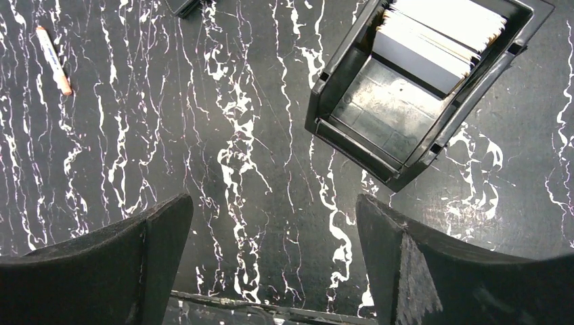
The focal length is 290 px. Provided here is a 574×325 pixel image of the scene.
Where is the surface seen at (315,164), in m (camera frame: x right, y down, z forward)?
(0.034, -0.001, 0.355)

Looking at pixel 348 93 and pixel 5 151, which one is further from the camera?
pixel 5 151

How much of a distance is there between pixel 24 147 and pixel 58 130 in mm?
107

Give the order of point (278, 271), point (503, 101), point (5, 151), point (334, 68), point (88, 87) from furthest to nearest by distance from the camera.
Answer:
point (5, 151)
point (88, 87)
point (278, 271)
point (503, 101)
point (334, 68)

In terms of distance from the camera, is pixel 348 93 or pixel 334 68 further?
pixel 348 93

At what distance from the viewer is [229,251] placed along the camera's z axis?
41.2 cm

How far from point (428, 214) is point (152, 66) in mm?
415

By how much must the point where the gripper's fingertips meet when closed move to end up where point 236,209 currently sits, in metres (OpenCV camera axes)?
(-0.062, 0.042, 0.251)

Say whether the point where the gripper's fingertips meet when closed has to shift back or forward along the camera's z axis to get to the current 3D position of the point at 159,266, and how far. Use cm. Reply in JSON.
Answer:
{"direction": "back", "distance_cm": 3.9}

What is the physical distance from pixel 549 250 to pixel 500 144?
113 millimetres

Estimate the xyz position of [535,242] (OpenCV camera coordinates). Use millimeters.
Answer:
(244, 76, 286)

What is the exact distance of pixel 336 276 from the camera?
361mm

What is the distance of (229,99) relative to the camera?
387mm

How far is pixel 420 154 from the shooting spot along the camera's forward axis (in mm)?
307

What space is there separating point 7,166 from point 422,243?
767 mm

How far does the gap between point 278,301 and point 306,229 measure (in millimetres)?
111

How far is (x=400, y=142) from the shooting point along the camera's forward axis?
319mm

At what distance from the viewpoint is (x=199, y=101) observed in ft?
1.323

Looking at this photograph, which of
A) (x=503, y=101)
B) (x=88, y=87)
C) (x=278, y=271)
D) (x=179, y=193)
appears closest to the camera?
(x=503, y=101)

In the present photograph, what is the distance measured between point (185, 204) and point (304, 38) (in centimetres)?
27.3

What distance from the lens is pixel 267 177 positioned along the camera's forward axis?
0.379 metres

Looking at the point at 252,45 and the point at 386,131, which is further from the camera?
the point at 252,45

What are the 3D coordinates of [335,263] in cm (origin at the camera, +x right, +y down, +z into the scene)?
(5.9, 12.0, 35.9)

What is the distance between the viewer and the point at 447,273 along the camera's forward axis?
0.066 metres

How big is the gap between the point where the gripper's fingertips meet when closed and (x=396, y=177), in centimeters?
17.2

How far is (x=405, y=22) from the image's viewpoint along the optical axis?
0.843 feet

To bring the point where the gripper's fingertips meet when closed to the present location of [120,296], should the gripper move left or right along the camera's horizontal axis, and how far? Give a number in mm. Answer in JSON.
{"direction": "left", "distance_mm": 41}
